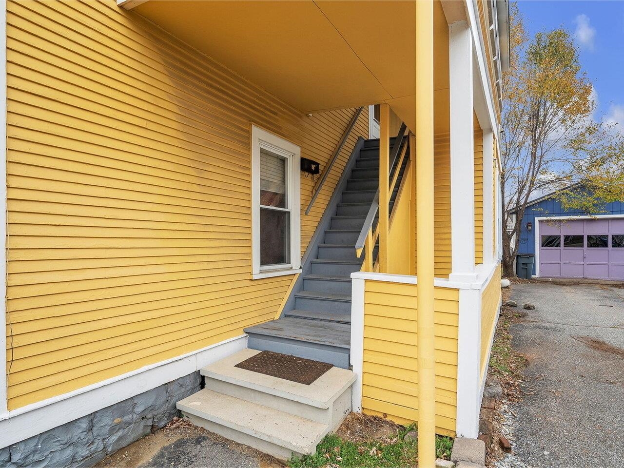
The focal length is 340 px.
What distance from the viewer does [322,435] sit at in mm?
2211

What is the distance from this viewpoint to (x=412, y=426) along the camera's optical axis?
2451mm

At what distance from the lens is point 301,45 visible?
2.73 m

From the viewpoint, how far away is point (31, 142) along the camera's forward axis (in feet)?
6.03

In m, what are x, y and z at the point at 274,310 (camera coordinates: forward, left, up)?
(3.78, 0.42, -0.86)

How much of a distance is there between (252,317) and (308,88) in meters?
2.45

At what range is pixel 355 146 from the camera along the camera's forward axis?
19.2ft

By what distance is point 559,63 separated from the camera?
11.0 m

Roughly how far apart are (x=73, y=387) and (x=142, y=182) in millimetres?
1361

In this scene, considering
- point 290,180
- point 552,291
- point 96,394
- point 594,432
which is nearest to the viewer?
point 96,394

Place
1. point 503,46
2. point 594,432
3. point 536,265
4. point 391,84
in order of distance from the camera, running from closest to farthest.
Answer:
point 594,432 → point 391,84 → point 503,46 → point 536,265

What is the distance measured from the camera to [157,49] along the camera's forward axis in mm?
2533

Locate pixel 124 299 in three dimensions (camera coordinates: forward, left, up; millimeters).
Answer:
(2314, 1279, -444)

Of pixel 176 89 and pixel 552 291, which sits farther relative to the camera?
pixel 552 291

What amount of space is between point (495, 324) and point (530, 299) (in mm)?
3727

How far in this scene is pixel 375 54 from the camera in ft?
9.41

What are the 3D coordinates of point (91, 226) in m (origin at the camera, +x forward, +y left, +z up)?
(2.13, 1.38, 0.04)

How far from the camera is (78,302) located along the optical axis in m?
2.05

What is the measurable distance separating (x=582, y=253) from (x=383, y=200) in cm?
1313

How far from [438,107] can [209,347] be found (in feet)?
12.1

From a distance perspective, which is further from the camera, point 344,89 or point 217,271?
point 344,89

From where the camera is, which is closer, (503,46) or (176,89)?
(176,89)

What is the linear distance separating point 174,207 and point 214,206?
0.41 meters
